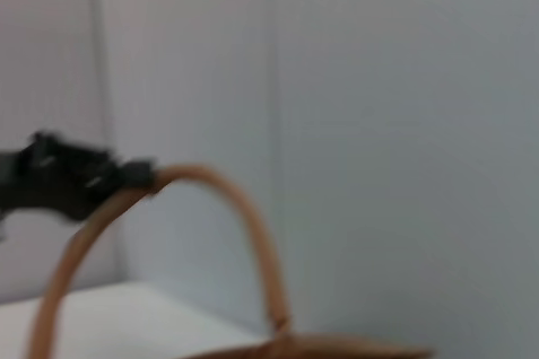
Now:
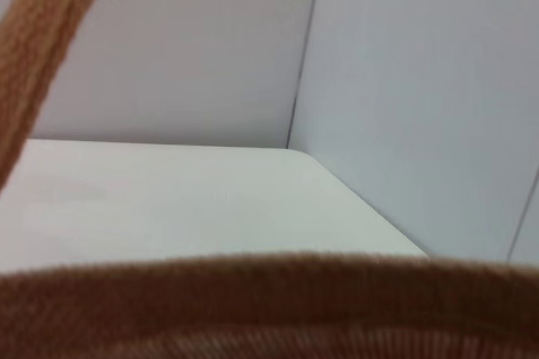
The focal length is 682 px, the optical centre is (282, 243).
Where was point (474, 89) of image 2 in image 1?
[221, 210]
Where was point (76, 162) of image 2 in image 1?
out of view
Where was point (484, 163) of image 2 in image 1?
[239, 256]
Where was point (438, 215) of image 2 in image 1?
[224, 302]
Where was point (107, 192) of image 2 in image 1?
out of view
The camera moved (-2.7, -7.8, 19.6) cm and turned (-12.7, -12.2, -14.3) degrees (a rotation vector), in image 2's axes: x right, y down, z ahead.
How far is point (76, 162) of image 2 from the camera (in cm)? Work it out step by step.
Same point in image 1: out of view, so can't triangulate
Depth ≈ 65.4 cm
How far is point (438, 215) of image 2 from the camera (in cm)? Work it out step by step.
Same point in image 1: (224, 302)
Lens distortion: small
Without the rotation = (224, 302) rotated by (12.7, 12.2, 14.3) degrees = (375, 153)
Shift in x = 375 − 438 = -63 px
Pixels from centre = 375 − 282 = 93 px
Depth = (focal length × move right − pixels from centre × move ahead) / shift = (682 × (-2.7) − 93 × 19.6) / (-63) = (-1841.4 − 1822.8) / (-63) = -3664.2 / (-63) = 58.2 cm
